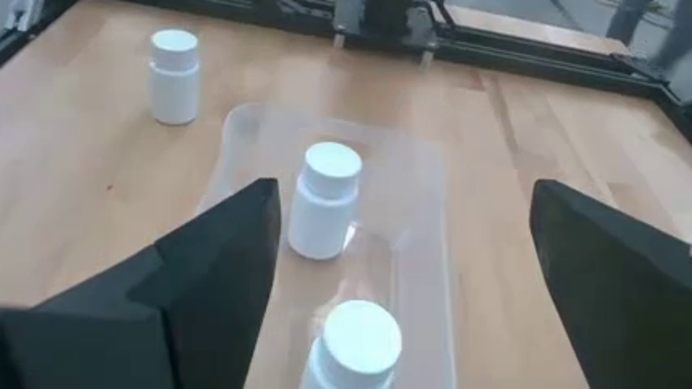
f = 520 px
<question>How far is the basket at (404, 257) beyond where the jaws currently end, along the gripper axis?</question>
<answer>21.2 centimeters</answer>
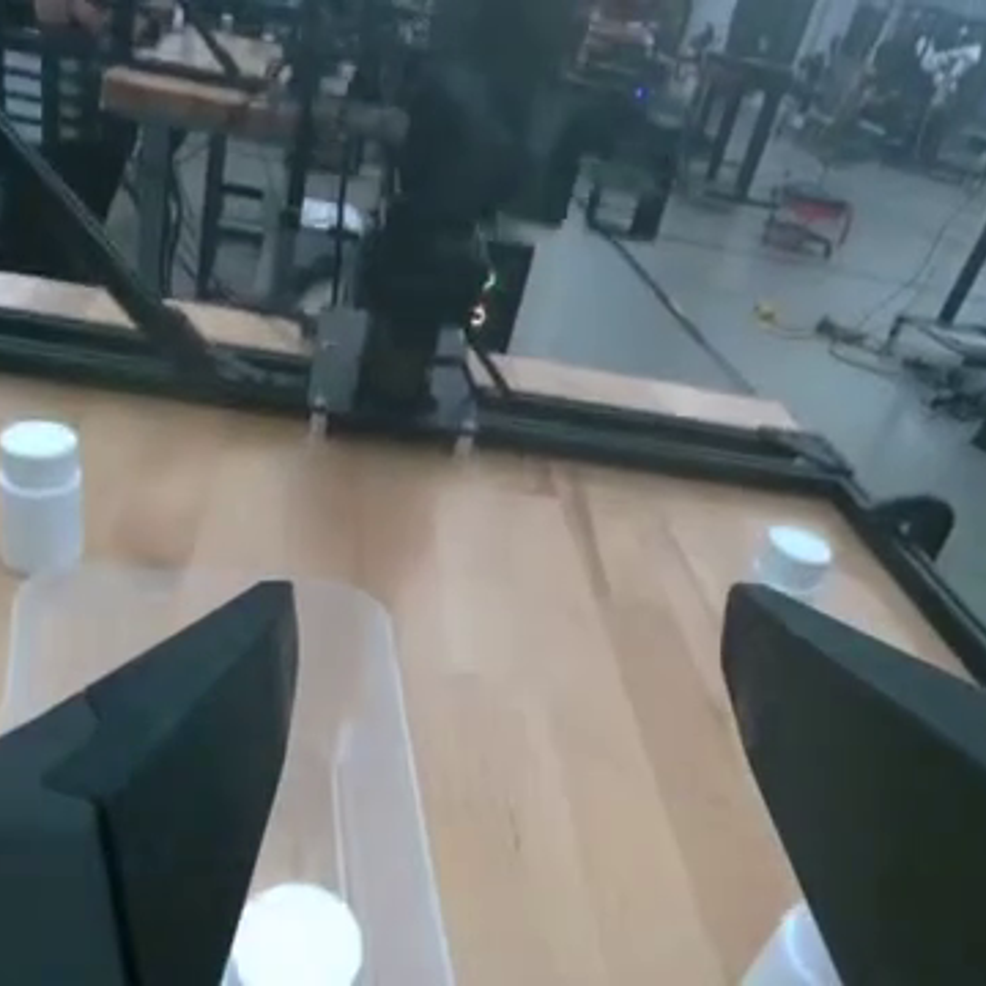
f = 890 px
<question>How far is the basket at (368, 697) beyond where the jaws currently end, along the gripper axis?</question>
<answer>26.2 centimeters</answer>
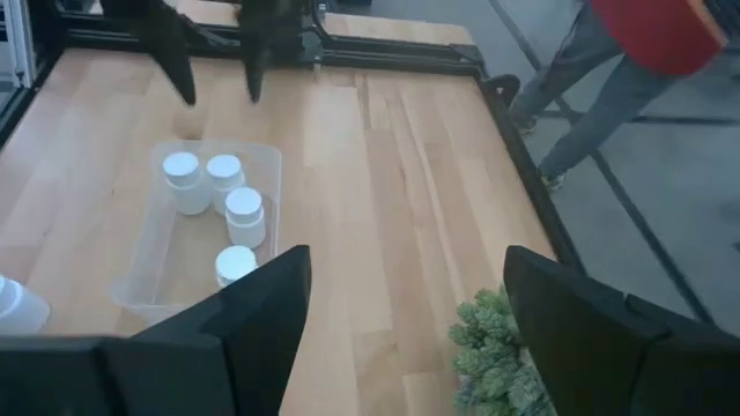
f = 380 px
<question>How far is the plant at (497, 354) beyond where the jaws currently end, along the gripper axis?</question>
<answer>15.1 centimeters</answer>
